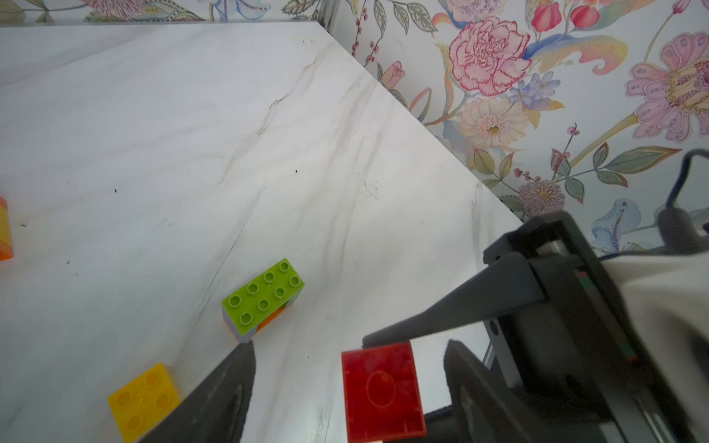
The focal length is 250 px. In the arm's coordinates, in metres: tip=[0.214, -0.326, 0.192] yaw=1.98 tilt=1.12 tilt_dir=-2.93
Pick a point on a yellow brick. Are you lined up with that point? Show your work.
Yellow brick: at (149, 397)
Going straight down, the gripper lands at: (278, 385)
Offset right in the image ≈ -0.092 m
Offset up in the image ≈ -0.010 m
Image right, in the arm's axes = (cos(yaw), sin(yaw)) = (cos(1.98), sin(1.98)) = (-0.398, 0.917)
Image up, in the arm's axes = (-sin(yaw), cos(yaw)) = (-0.917, -0.398)
Move = offset right · image right + offset up · image up = -0.092 · (-0.398, 0.917) + (-0.010) · (-0.917, -0.398) = (0.046, -0.080) m
Goal = tip + move = (0.214, -0.326) + (0.046, -0.080) = (0.260, -0.406) m
Length of the move = √(0.046² + (-0.080)²) = 0.092 m
Lined up (within 0.02 m)? 0.092 ≥ 0.02, so no
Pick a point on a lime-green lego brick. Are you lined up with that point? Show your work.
Lime-green lego brick: at (254, 302)
Going straight down, the gripper lands at: (278, 385)
Offset right in the image ≈ -0.036 m
Offset up in the image ≈ 0.053 m
Image right, in the arm's axes = (cos(yaw), sin(yaw)) = (cos(1.98), sin(1.98)) = (-0.398, 0.917)
Image up, in the arm's axes = (-sin(yaw), cos(yaw)) = (-0.917, -0.398)
Move = offset right · image right + offset up · image up = -0.036 · (-0.398, 0.917) + 0.053 · (-0.917, -0.398) = (-0.034, -0.054) m
Goal = tip + move = (0.214, -0.326) + (-0.034, -0.054) = (0.180, -0.380) m
Length of the move = √((-0.034)² + (-0.054)²) = 0.064 m
Lined up (within 0.02 m)? 0.064 ≥ 0.02, so no
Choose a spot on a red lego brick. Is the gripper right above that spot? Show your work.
Red lego brick: at (382, 399)
Going straight down, the gripper lands at: (278, 385)
Offset right in the image ≈ 0.020 m
Offset up in the image ≈ -0.013 m
Image right, in the arm's axes = (cos(yaw), sin(yaw)) = (cos(1.98), sin(1.98)) = (-0.398, 0.917)
Image up, in the arm's axes = (-sin(yaw), cos(yaw)) = (-0.917, -0.398)
Move = offset right · image right + offset up · image up = 0.020 · (-0.398, 0.917) + (-0.013) · (-0.917, -0.398) = (0.004, 0.024) m
Goal = tip + move = (0.214, -0.326) + (0.004, 0.024) = (0.218, -0.302) m
Length of the move = √(0.004² + 0.024²) = 0.024 m
Lined up (within 0.02 m)? 0.024 ≥ 0.02, so no
